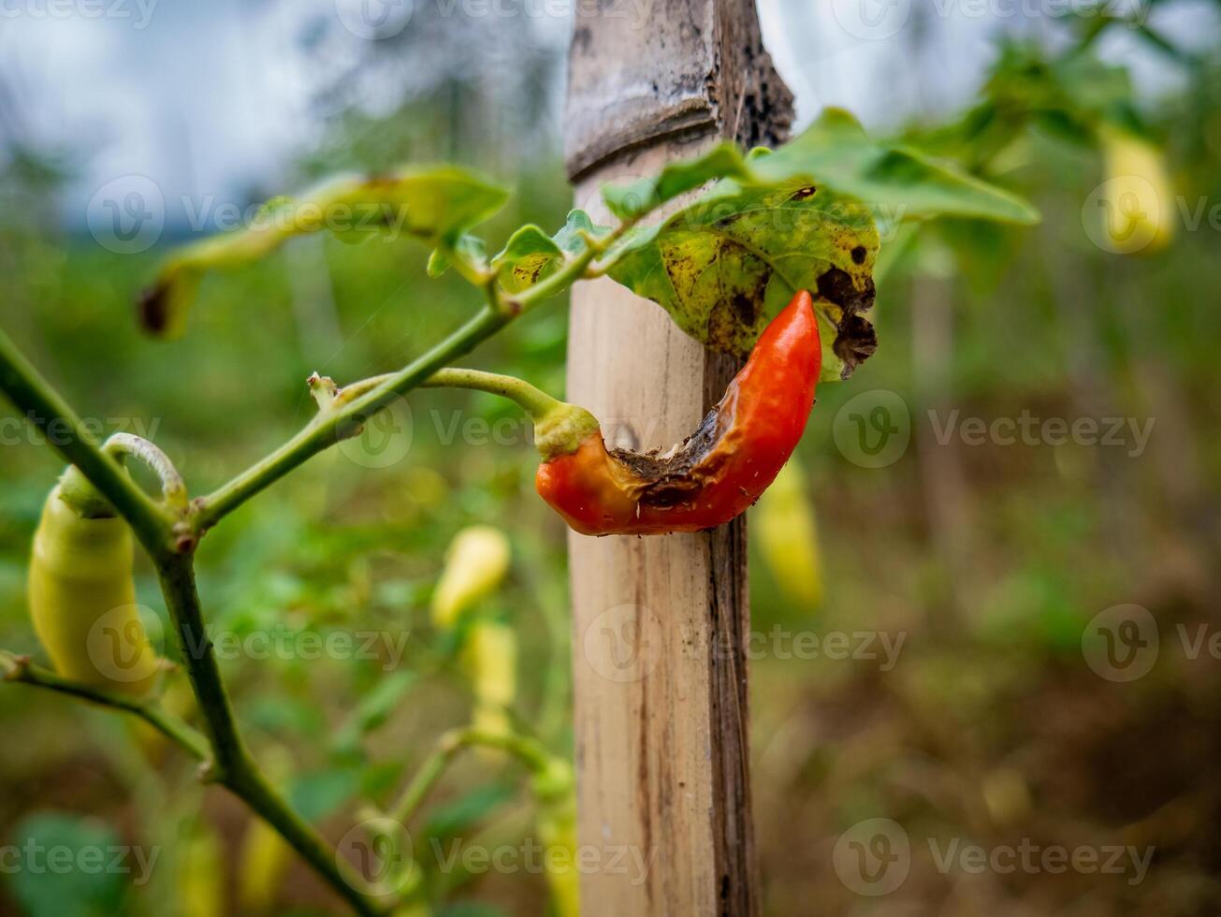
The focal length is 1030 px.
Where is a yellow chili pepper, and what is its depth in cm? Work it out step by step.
Location: (88, 600)
Edges: (56, 485), (120, 690)
Apparent size = √((120 − 56)² + (690 − 485)²) = 215 px
Physical size ≈ 2.9 cm
Distance = focal length × physical size / apparent size = 1030 × 2.9 / 215 = 13.9 cm
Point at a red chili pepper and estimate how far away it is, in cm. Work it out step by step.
Location: (701, 457)
Edges: (561, 516), (821, 367)
Apparent size = √((821 − 561)² + (516 − 367)²) = 300 px
Physical size ≈ 3.5 cm
Distance = focal length × physical size / apparent size = 1030 × 3.5 / 300 = 12.0 cm
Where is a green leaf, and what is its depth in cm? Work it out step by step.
Location: (790, 233)
Edges: (611, 273), (1028, 204)
Apparent size = √((1028 − 611)² + (273 − 204)²) = 423 px
Physical size ≈ 5.0 cm
Distance = focal length × physical size / apparent size = 1030 × 5.0 / 423 = 12.2 cm
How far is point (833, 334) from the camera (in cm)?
13.1
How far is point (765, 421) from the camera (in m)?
0.12
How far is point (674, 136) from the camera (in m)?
0.14
